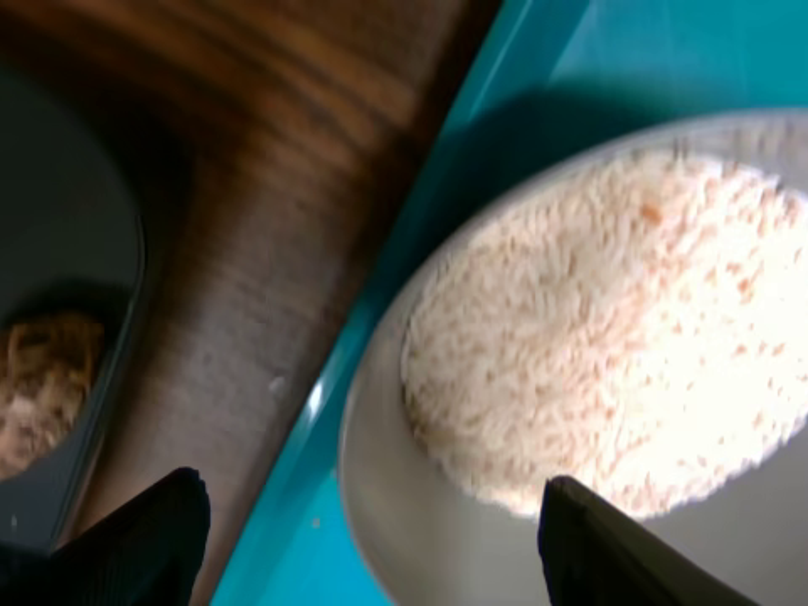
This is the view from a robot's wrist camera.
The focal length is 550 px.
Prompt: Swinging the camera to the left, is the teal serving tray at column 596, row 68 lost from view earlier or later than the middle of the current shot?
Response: earlier

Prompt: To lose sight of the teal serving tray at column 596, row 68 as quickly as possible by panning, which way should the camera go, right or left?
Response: left

